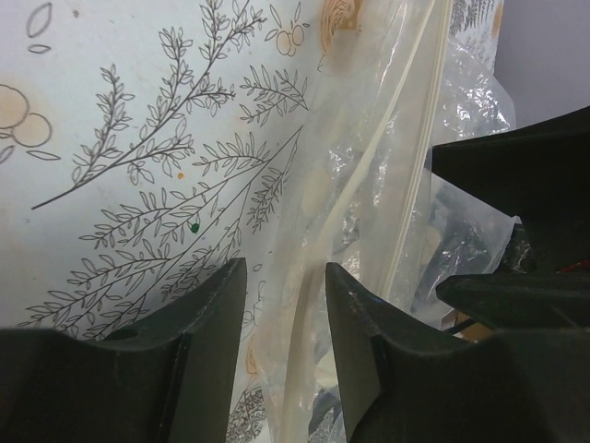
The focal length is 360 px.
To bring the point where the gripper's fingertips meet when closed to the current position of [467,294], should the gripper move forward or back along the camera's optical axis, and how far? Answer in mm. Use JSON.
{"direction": "back", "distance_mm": 18}

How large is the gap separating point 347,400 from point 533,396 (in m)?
0.07

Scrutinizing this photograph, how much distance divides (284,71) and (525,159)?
125 millimetres

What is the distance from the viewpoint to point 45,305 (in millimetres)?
102

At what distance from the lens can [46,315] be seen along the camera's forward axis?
4.04 inches

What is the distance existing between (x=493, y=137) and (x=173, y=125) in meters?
0.15

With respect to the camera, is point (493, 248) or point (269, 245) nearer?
point (269, 245)

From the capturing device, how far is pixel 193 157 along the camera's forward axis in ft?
0.42

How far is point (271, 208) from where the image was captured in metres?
0.17

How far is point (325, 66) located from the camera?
0.587 ft

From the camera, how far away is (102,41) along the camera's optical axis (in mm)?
95

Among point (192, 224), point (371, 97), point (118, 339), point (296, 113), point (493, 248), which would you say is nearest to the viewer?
point (118, 339)

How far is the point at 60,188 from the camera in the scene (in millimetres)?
97

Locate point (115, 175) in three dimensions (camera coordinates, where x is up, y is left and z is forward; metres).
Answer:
(0.015, 0.052, 0.108)

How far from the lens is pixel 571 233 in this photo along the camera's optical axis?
0.18 meters

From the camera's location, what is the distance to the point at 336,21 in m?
0.18

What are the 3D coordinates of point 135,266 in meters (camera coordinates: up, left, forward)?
(-0.014, 0.052, 0.122)

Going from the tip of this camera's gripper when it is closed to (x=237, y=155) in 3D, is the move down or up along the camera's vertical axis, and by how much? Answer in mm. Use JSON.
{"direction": "up", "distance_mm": 46}

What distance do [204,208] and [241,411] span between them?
127mm

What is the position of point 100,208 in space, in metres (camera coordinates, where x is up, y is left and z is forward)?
(0.005, 0.056, 0.107)

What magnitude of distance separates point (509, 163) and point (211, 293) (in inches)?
6.38

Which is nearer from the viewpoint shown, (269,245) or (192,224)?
(192,224)

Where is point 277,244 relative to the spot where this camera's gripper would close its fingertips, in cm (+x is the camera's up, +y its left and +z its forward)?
(0.8, 0.4, 3.7)

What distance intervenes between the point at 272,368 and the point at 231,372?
0.10m

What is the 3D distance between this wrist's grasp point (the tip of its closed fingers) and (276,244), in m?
0.04

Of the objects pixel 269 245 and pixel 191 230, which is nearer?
pixel 191 230

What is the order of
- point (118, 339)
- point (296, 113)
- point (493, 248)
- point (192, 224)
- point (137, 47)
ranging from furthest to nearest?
point (493, 248), point (296, 113), point (192, 224), point (137, 47), point (118, 339)
